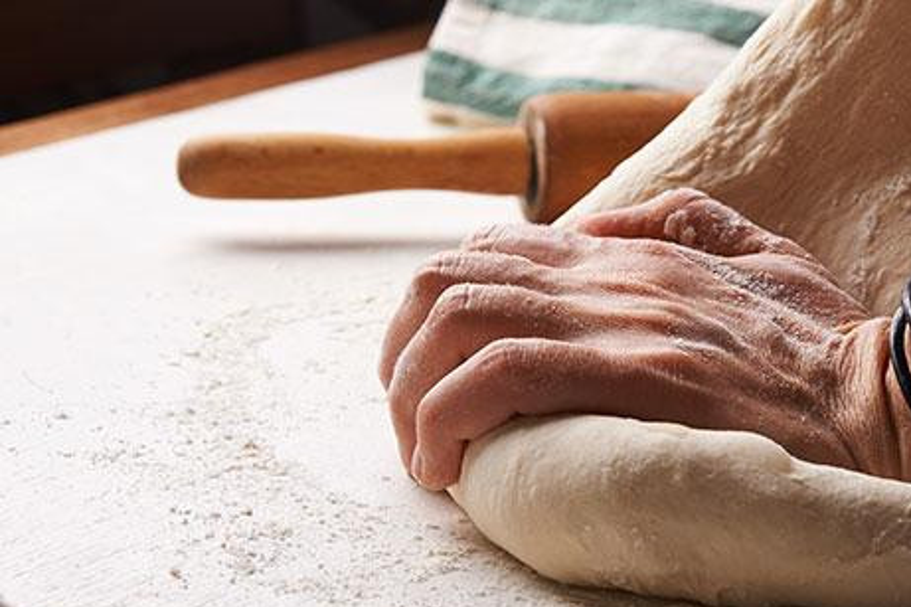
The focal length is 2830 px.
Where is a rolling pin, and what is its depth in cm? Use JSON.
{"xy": [441, 161], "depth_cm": 112.9}
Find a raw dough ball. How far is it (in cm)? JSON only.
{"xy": [771, 513], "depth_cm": 76.3}
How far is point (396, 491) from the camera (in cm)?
85.8
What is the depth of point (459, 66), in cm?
130.7
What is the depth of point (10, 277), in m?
1.050
